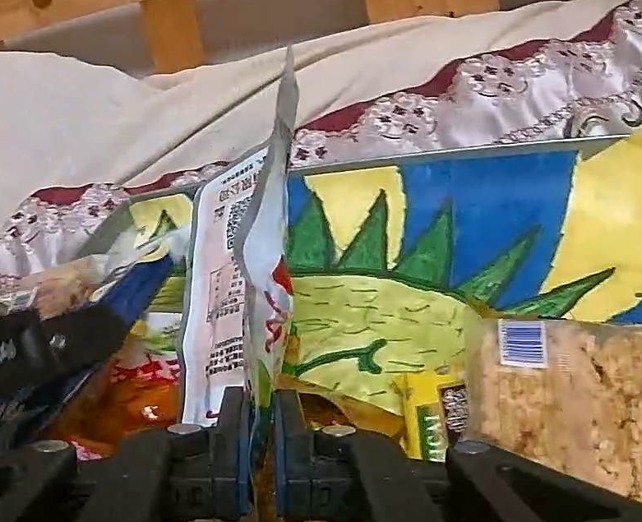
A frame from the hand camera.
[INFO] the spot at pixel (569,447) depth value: 16.0 centimeters
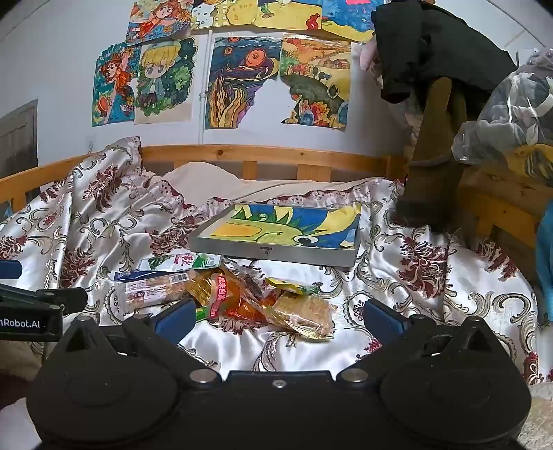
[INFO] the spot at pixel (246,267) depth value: 48.9 centimeters
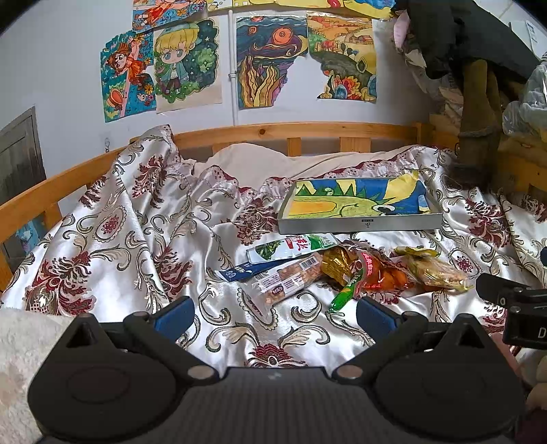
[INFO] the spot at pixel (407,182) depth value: 62.6 centimeters
